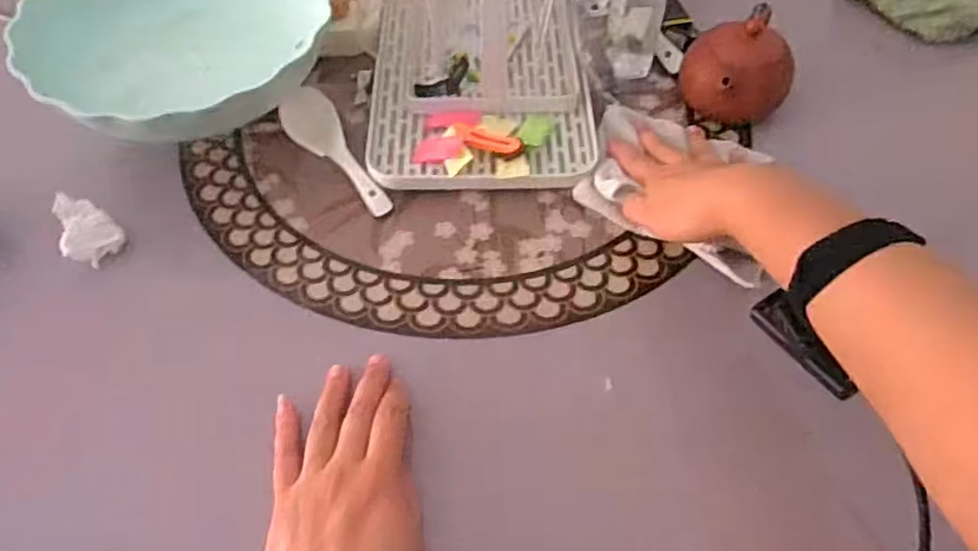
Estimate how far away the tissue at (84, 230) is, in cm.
49.2
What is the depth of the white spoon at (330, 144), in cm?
53.8
